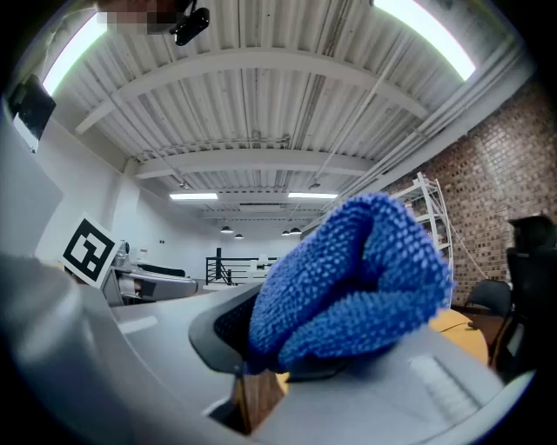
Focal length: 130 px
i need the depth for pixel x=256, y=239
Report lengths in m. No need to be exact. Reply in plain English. Pixel x=256, y=239 appears at a camera distance of 4.41 meters.
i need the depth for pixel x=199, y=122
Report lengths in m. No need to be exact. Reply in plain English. Pixel x=199, y=122 appears at a camera distance of 1.44 meters.
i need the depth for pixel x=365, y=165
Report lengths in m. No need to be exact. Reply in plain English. Pixel x=365, y=165 appears at a camera distance of 2.29 meters.
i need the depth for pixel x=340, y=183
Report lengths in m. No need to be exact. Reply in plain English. Pixel x=340, y=183 appears at a camera distance of 3.31 meters.
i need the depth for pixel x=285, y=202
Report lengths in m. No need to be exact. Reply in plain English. Pixel x=285, y=202 appears at a camera distance of 3.88 meters.
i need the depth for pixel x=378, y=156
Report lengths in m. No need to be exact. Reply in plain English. Pixel x=378, y=156 appears at a camera distance of 2.21 meters.
